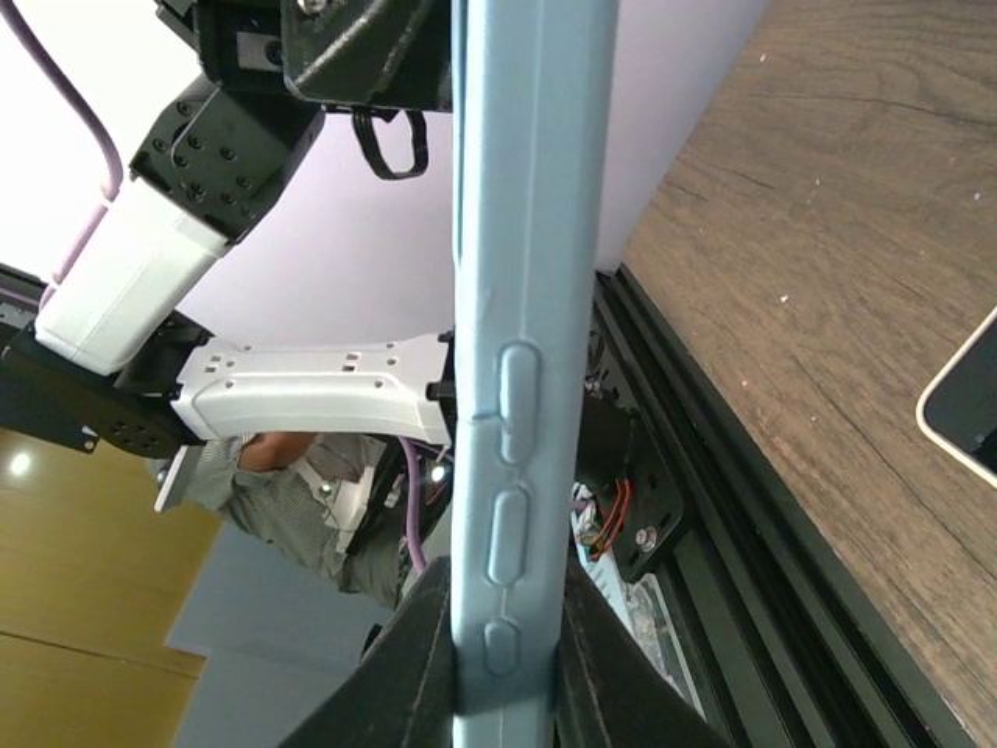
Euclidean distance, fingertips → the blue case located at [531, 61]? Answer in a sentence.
The gap from the gripper tips to the blue case located at [531, 61] is around 77 mm.

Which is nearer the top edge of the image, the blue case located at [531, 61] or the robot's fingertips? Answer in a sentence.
The blue case located at [531, 61] is closer to the top edge than the robot's fingertips.

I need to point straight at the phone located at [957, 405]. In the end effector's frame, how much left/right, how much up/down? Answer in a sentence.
To line the gripper up with the phone located at [957, 405] in its own frame, it should move 170 mm to the right and 35 mm down.

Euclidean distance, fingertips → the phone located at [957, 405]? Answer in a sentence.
The gap from the gripper tips to the phone located at [957, 405] is around 217 mm.

